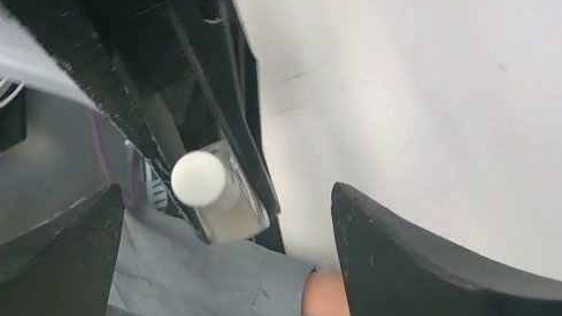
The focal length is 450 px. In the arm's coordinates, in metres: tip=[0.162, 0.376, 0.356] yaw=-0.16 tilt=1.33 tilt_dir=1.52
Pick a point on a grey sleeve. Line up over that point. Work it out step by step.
Grey sleeve: at (207, 279)
Where the gripper would land: (227, 194)
Gap right in the picture ≈ -0.160 m
Gap up in the picture ≈ 0.015 m, ignoring height (the point only appears below the landing spot because of the viewpoint)
Picture right, in the arm's axes = (cos(yaw), sin(yaw)) = (cos(-0.16), sin(-0.16)) = (0.987, -0.159)
Picture up, in the arm's axes = (-sin(yaw), cos(yaw)) = (0.159, 0.987)
Move = gap right × picture right + gap up × picture up = -0.160 × (0.987, -0.159) + 0.015 × (0.159, 0.987) = (-0.156, 0.040) m
Target = tip + move = (0.162, 0.376) + (-0.156, 0.040) = (0.006, 0.416) m
Distance to move = √((-0.156)² + 0.040²) = 0.161 m
Lined up already (within 0.02 m)? 0.161 ≥ 0.02, so no
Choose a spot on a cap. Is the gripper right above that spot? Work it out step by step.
Cap: at (199, 176)
Where the gripper would land: (227, 194)
Gap right in the picture ≈ 0.003 m
Gap up in the picture ≈ -0.002 m
Picture right, in the arm's axes = (cos(yaw), sin(yaw)) = (cos(-0.16), sin(-0.16)) = (0.987, -0.159)
Picture up, in the arm's axes = (-sin(yaw), cos(yaw)) = (0.159, 0.987)
Move = gap right × picture right + gap up × picture up = 0.003 × (0.987, -0.159) + (-0.002) × (0.159, 0.987) = (0.003, -0.002) m
Target = tip + move = (0.162, 0.376) + (0.003, -0.002) = (0.165, 0.374) m
Distance to move = √(0.003² + (-0.002)²) = 0.004 m
Lined up (within 0.02 m)? 0.004 < 0.02, so yes
